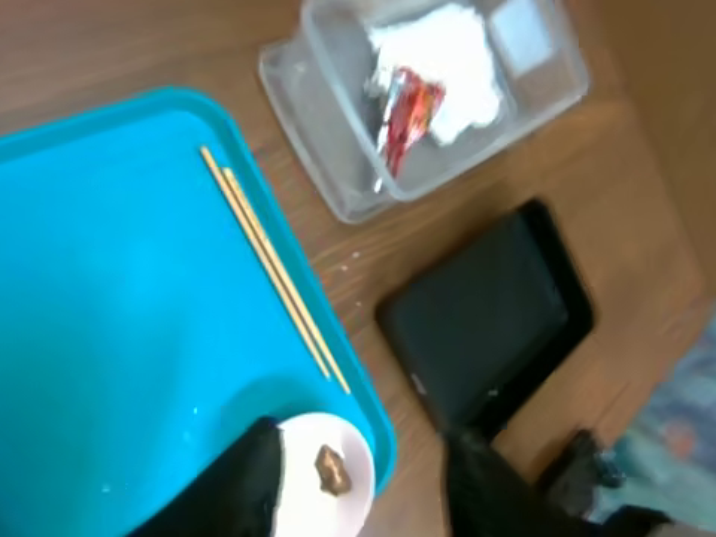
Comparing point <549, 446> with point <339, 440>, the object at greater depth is point <549, 446>.
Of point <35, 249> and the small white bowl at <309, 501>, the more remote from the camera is the small white bowl at <309, 501>.
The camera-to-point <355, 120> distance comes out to 397 millimetres.
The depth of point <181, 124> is 424 millimetres.
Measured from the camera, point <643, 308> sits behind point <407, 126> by 246 millimetres.
